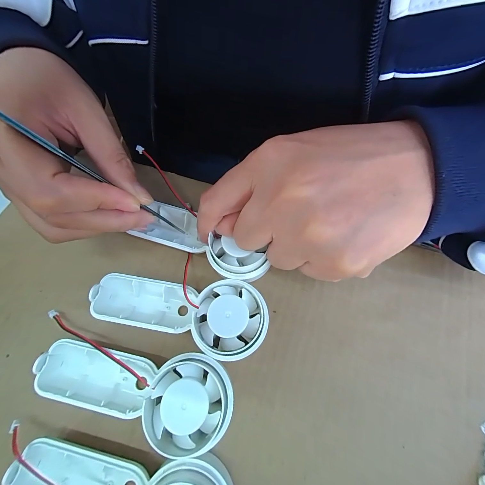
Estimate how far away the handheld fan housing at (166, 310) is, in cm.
15.4
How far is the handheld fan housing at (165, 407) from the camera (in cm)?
13.6
